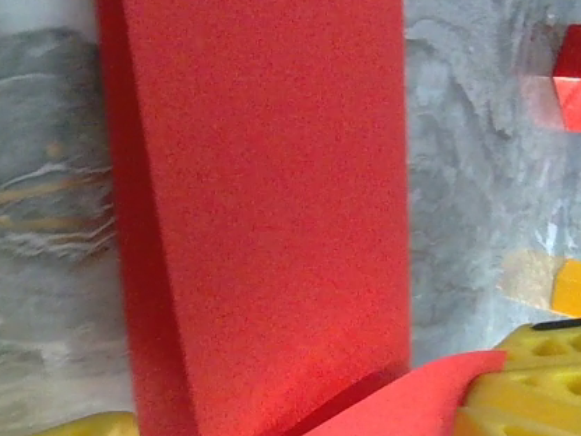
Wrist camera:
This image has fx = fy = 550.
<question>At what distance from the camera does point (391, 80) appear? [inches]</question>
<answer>About 5.8 in.</answer>
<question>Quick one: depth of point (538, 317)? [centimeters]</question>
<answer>Roughly 39.9 cm from the viewpoint.</answer>
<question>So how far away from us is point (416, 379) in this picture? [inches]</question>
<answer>Point (416, 379) sits about 5.7 in away.</answer>
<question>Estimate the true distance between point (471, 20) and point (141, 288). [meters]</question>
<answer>Somewhere around 0.159 m.</answer>
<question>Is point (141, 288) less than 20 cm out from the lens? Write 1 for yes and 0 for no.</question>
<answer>1</answer>
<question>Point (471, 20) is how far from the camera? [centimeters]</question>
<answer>19.8 cm, roughly.</answer>
